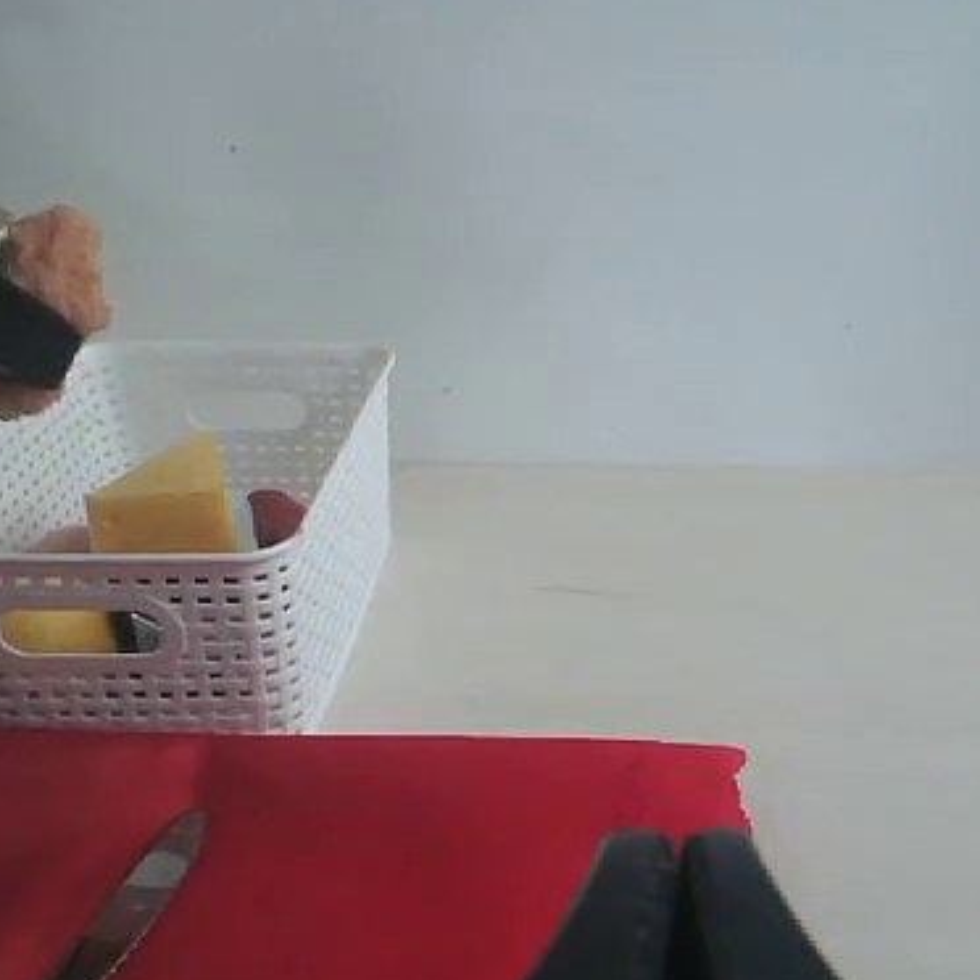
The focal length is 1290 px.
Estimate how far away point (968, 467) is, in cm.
70.8
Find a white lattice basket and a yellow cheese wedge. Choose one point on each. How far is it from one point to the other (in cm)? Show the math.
White lattice basket: at (262, 623), depth ≈ 43.8 cm
Yellow cheese wedge: at (162, 509), depth ≈ 46.5 cm
Offset across the image ≈ 5.9 cm
Depth offset = 46.5 − 43.8 = 2.7 cm
Total distance = √(offset across the image² + depth offset²) = √(5.9² + 2.7²) = 6.5 cm
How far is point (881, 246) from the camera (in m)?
0.644
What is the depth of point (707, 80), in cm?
60.4
